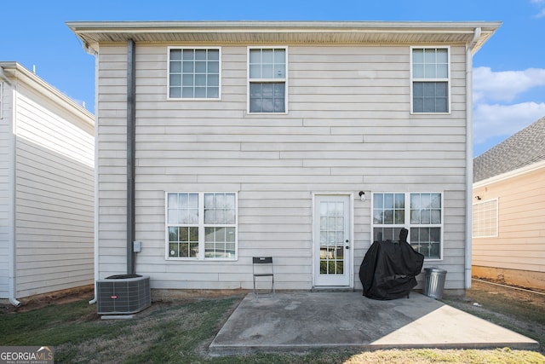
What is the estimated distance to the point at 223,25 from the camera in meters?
6.09

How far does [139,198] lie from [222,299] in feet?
8.62

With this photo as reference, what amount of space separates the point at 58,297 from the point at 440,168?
903 cm

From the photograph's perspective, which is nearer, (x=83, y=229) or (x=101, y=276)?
(x=101, y=276)

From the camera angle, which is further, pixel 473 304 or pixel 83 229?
pixel 83 229

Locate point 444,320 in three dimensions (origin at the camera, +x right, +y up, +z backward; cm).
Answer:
(247, -200, -454)

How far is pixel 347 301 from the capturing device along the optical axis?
18.1 feet

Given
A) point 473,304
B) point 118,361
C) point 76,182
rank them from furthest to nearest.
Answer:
point 76,182
point 473,304
point 118,361

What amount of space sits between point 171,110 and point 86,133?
410 centimetres

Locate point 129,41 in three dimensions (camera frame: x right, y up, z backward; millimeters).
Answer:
(-2915, 2855, -6402)

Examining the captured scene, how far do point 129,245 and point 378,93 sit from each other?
5.88m

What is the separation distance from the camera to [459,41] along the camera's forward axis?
252 inches

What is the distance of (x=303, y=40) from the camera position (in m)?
6.41

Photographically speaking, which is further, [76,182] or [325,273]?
[76,182]

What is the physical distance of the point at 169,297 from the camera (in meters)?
6.31

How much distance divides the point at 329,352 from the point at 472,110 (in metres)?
5.57

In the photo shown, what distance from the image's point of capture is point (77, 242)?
8.38 meters

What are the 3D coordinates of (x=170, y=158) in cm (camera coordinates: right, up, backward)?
(-208, 47, -645)

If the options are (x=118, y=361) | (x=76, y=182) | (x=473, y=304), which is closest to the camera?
(x=118, y=361)

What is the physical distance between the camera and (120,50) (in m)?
6.53

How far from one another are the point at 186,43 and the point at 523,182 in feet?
30.1

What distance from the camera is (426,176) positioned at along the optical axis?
641 cm

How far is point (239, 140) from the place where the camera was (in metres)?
6.44
